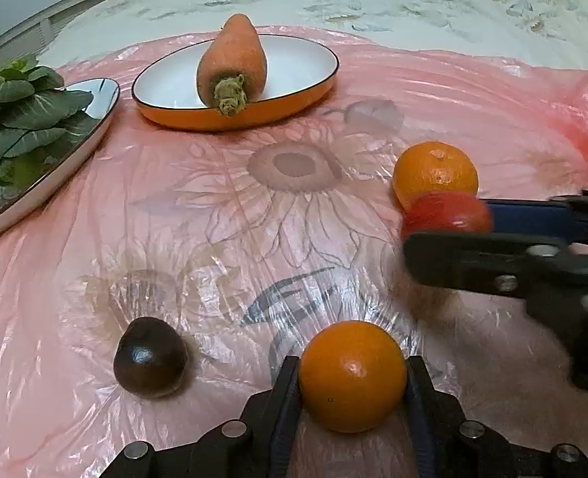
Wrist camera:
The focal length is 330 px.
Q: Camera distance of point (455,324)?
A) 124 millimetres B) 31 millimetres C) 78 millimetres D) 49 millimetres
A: A
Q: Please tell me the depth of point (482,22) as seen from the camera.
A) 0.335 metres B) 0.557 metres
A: B
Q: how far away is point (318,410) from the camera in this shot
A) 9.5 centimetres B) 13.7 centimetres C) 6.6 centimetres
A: A
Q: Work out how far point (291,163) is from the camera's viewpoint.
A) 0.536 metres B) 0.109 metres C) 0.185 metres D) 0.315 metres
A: C
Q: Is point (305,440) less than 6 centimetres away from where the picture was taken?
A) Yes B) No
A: B
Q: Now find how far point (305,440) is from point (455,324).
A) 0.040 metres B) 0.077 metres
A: B
